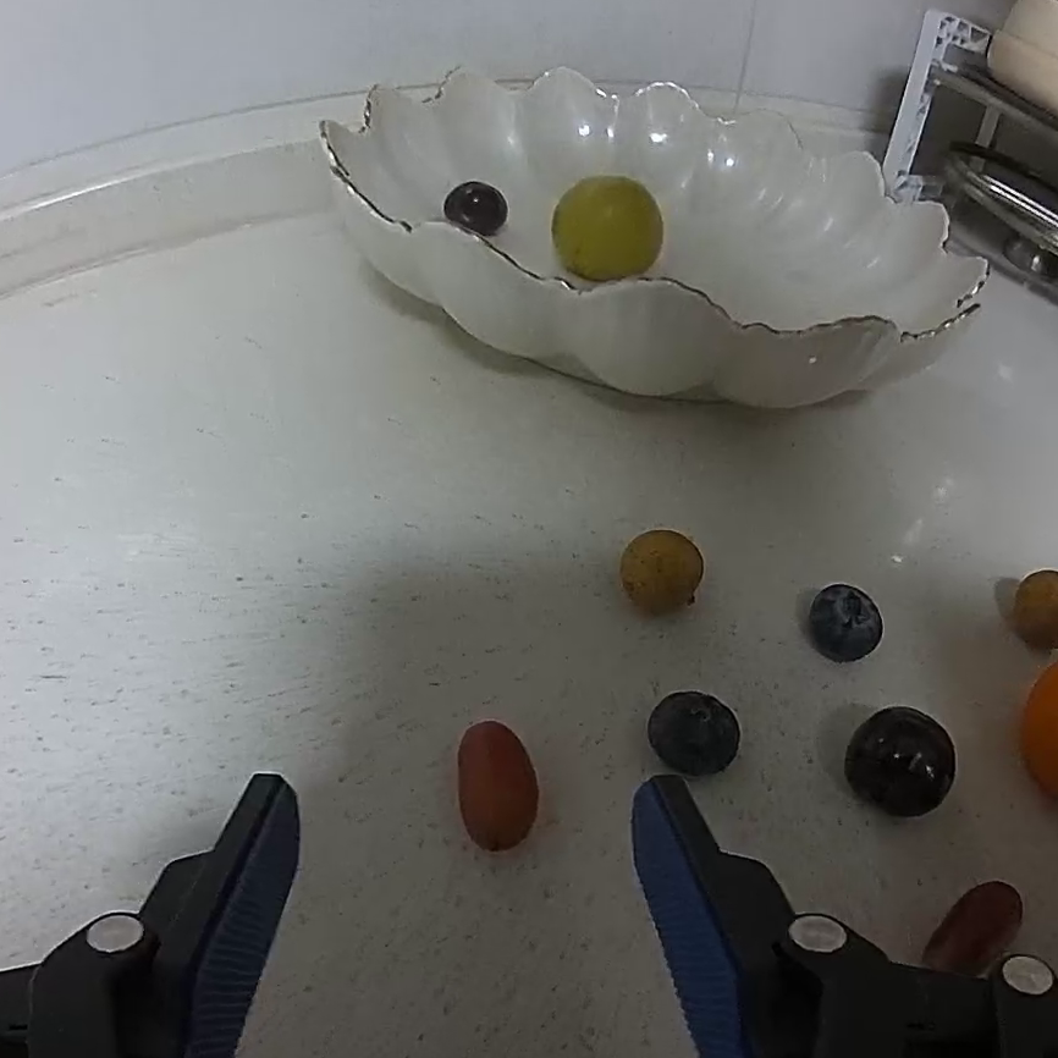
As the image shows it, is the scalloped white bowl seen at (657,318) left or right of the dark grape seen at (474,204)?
right

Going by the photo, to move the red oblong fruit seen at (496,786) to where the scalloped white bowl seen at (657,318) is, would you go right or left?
right

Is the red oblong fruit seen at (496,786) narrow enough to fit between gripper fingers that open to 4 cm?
Yes.

